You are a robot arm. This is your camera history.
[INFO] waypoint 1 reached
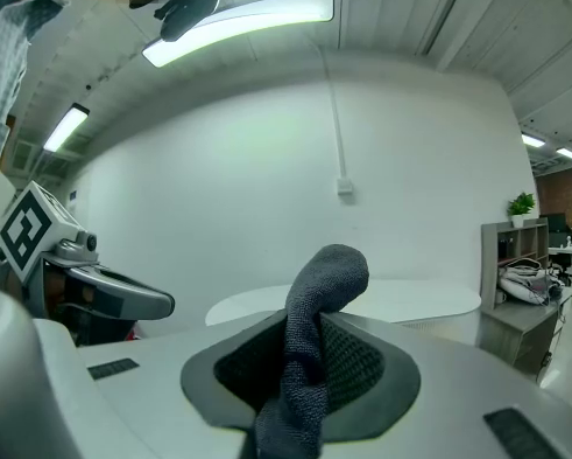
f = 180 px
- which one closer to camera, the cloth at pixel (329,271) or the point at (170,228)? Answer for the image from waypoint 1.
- That would be the cloth at pixel (329,271).
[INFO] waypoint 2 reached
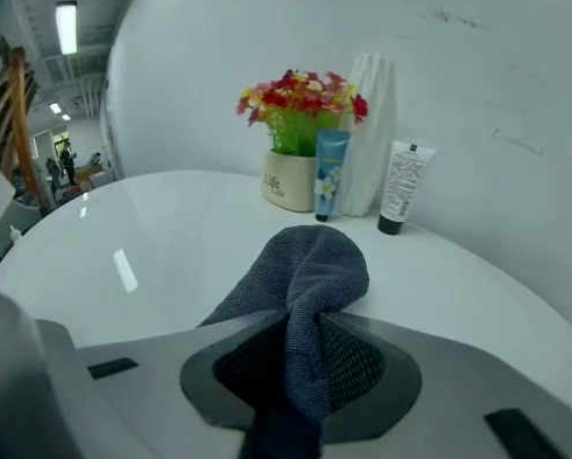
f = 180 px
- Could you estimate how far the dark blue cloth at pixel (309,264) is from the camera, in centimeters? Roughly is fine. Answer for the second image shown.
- Around 13 centimetres.
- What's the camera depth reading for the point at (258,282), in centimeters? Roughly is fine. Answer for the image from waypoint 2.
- The point at (258,282) sits about 13 centimetres away.
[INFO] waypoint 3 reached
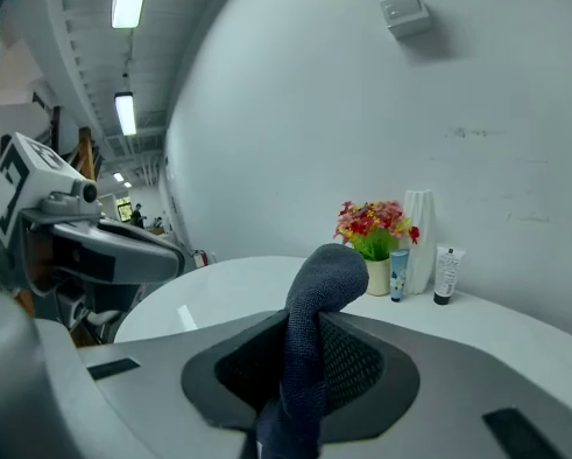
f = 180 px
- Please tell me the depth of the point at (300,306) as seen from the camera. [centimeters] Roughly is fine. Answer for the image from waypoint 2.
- Approximately 10 centimetres.
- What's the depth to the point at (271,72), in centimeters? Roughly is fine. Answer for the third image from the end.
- Depth: 117 centimetres.
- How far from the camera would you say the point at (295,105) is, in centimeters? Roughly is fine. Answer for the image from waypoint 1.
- The camera is 112 centimetres from the point at (295,105).
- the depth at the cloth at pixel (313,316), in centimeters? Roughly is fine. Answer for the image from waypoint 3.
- That's 10 centimetres.
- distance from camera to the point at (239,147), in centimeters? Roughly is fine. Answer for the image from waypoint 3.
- I'd estimate 79 centimetres.
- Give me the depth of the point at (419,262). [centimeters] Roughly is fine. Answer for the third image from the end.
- The camera is 94 centimetres from the point at (419,262).
